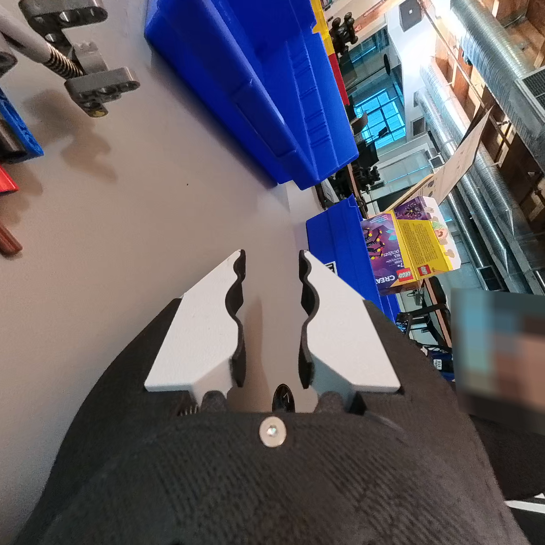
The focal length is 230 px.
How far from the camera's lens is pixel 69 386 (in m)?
0.076

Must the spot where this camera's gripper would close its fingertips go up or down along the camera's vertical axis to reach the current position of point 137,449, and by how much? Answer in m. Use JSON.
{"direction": "down", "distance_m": 0.051}

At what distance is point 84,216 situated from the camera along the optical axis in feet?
0.307

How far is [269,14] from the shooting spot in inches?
13.40

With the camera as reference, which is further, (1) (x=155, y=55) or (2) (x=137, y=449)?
(1) (x=155, y=55)

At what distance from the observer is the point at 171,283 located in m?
0.121

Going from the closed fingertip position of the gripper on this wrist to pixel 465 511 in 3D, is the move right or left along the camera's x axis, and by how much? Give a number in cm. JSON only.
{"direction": "right", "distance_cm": 3.3}

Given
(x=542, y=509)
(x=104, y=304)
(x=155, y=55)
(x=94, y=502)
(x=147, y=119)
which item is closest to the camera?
(x=94, y=502)

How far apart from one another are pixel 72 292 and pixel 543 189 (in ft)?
18.688

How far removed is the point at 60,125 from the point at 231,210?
111mm

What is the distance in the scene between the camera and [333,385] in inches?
2.63

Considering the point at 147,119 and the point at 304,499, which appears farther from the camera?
the point at 147,119

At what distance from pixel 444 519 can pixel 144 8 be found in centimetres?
29.0

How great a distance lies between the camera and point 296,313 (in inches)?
9.65

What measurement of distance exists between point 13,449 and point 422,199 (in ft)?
1.585

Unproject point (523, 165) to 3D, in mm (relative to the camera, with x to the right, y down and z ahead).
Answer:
(4220, -1810, 3852)

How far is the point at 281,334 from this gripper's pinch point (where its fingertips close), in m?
0.089

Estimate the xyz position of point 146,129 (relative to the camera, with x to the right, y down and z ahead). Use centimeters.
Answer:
(-7.5, -8.4, 13.5)

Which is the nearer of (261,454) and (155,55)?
(261,454)

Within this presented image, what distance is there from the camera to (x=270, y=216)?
25.9cm

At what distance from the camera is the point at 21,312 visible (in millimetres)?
71

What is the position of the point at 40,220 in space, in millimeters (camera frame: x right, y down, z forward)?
(-82, -18, 81)

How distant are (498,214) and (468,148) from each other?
5364 millimetres

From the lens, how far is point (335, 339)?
7.5 centimetres

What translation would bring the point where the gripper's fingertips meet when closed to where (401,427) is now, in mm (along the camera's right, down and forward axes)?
(30, 51, -99)

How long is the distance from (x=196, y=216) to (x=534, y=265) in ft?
19.609

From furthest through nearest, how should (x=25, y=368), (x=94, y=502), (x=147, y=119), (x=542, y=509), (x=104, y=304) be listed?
(x=542, y=509), (x=147, y=119), (x=104, y=304), (x=25, y=368), (x=94, y=502)
